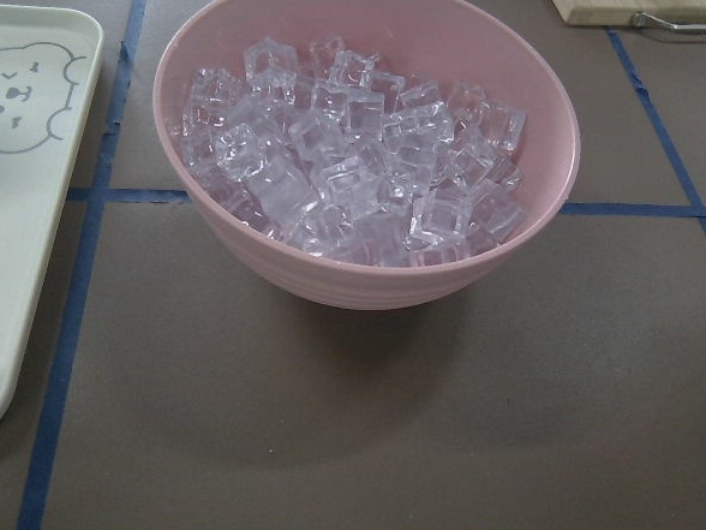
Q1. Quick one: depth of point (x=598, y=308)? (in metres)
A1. 0.333m

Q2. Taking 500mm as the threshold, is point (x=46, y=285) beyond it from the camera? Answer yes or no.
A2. no

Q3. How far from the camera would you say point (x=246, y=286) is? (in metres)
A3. 0.312m

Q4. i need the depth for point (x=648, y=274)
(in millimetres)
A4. 352mm

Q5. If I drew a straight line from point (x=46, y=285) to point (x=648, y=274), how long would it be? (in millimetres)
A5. 354mm

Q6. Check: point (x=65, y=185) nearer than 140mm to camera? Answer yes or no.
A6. no

